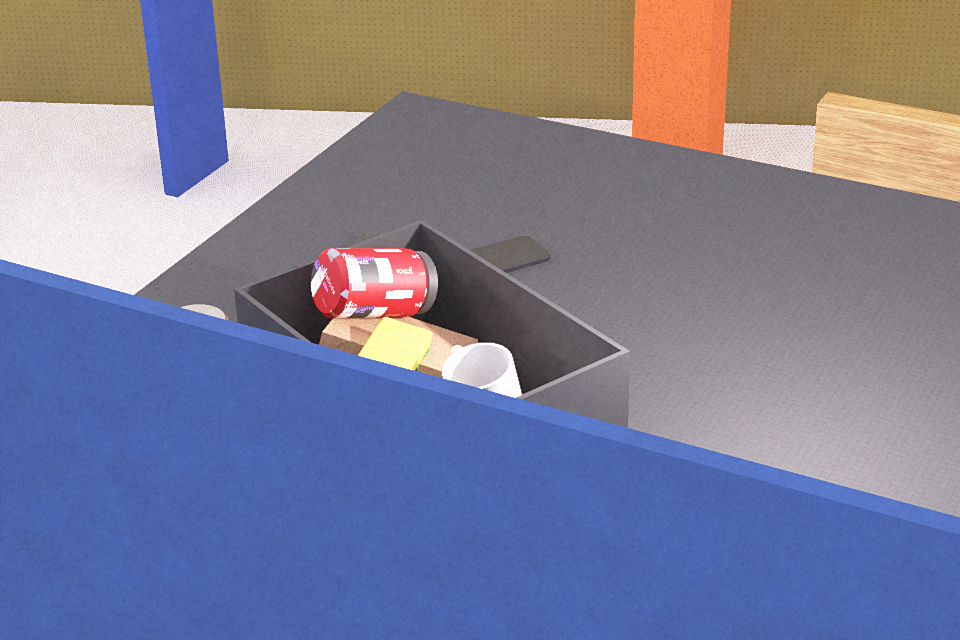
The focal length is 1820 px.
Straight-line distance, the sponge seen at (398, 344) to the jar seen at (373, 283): 0.3 feet.
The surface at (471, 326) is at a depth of 7.1 feet.
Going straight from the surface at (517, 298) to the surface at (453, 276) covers 0.4 feet.
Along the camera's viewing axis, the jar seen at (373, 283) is 6.7 feet out.
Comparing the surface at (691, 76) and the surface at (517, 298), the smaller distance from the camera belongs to the surface at (517, 298).
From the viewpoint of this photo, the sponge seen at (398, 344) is 6.5 feet away.
